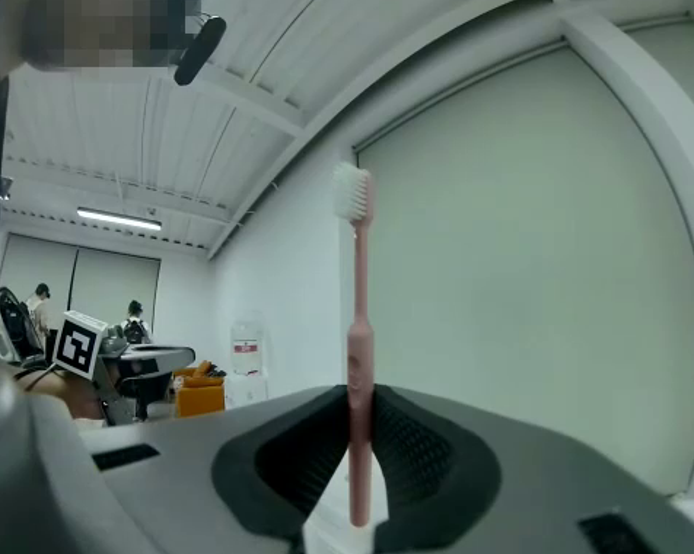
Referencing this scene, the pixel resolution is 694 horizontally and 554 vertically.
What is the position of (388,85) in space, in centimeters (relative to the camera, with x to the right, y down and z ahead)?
(25.8, -125.2, 115.0)

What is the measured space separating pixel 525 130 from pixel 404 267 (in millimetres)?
892

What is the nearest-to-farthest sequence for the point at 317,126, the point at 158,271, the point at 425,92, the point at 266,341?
the point at 425,92 < the point at 317,126 < the point at 266,341 < the point at 158,271

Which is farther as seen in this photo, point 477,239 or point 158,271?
point 158,271

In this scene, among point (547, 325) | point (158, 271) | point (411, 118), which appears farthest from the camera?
point (158, 271)

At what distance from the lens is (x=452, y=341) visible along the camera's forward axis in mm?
865

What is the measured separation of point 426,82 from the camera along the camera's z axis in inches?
39.33

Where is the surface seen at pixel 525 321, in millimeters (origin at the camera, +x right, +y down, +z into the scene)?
(660, 167, 668)

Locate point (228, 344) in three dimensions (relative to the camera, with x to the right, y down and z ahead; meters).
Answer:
(-1.589, 0.903, 2.696)

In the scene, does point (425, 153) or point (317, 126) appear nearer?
point (425, 153)

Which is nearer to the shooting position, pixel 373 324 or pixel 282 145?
pixel 373 324

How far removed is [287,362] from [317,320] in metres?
0.470

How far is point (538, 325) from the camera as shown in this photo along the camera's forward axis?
63.2cm

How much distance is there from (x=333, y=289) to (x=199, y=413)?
7.702 feet

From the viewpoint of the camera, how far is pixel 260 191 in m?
2.167

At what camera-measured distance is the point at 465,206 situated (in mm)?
906

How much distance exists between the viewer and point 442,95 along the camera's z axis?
1027 mm

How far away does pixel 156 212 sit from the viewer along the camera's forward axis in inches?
102.86

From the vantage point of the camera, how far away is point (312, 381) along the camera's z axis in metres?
1.254

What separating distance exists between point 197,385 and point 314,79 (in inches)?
126.74

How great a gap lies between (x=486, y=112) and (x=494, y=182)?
1.428 feet

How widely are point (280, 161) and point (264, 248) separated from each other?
32.64 inches

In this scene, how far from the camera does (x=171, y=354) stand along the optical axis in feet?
0.901
